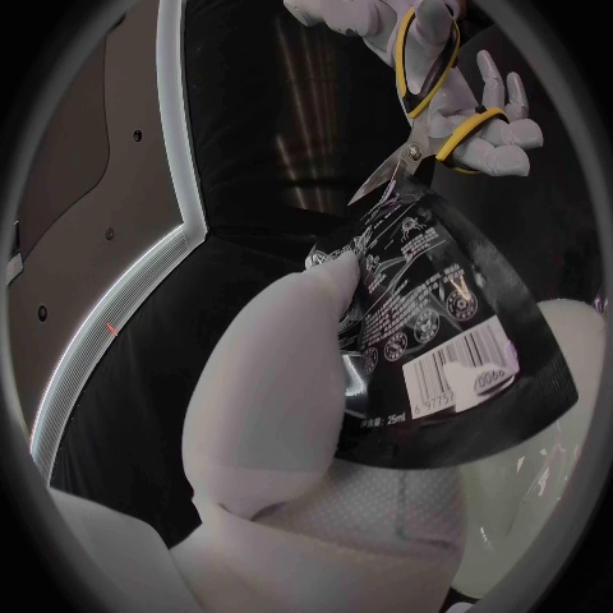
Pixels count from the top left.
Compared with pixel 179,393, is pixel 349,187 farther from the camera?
yep

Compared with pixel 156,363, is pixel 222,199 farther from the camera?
yep

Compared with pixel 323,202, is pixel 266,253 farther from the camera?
yep

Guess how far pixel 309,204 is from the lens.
about 41.0 inches

